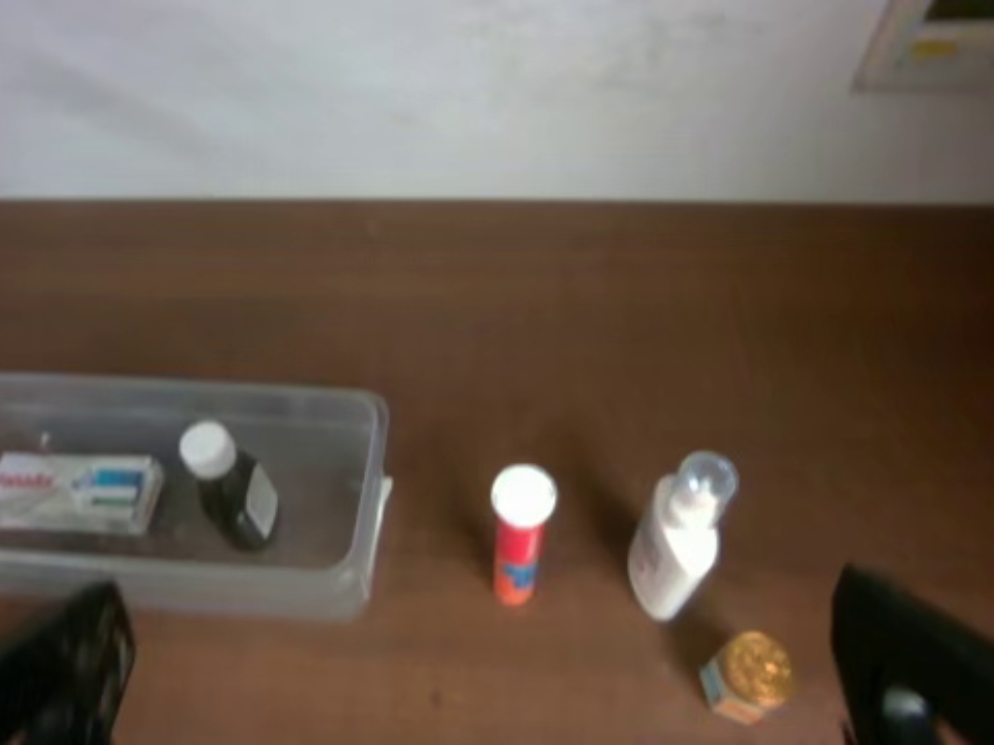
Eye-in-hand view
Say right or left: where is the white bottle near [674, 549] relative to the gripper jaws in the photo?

Right.

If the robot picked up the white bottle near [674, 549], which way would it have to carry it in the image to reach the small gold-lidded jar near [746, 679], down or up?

Down.

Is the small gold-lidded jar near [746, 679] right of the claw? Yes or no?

Yes.

